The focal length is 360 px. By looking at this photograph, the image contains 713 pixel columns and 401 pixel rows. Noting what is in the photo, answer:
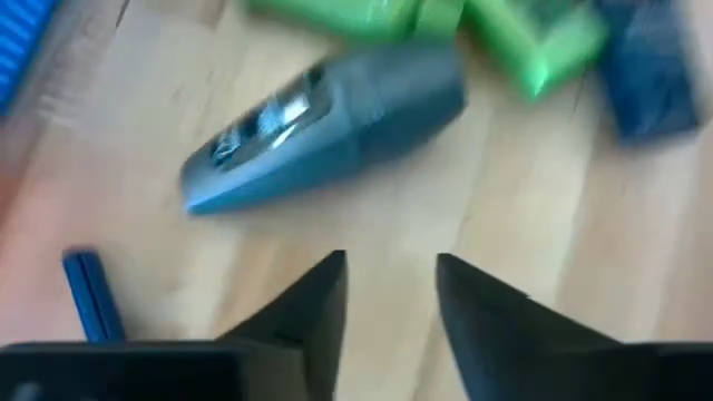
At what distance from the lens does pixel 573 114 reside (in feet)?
0.53

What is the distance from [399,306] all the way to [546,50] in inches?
4.64

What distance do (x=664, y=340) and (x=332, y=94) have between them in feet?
0.56

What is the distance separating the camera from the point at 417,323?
150 mm

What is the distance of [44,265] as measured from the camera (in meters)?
0.15

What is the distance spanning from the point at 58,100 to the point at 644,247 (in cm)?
26.8

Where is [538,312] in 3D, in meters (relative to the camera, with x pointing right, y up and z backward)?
(0.034, -0.021, -0.069)

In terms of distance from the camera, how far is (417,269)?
0.502 ft

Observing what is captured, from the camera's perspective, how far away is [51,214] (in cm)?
15.4

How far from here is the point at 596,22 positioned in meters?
0.15

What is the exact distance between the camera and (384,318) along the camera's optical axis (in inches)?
5.92

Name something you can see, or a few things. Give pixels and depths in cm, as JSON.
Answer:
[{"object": "grey oval tube", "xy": [323, 127], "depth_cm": 11.8}, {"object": "thin blue stick", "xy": [90, 295], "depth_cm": 14.5}]

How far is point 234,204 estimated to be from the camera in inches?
5.20

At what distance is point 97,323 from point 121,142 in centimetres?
7.7

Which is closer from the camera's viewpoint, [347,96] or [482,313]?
[482,313]

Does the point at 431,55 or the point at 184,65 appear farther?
the point at 184,65

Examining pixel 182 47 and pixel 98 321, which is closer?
pixel 98 321

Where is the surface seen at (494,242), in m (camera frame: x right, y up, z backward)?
(0.058, -0.017, -0.155)
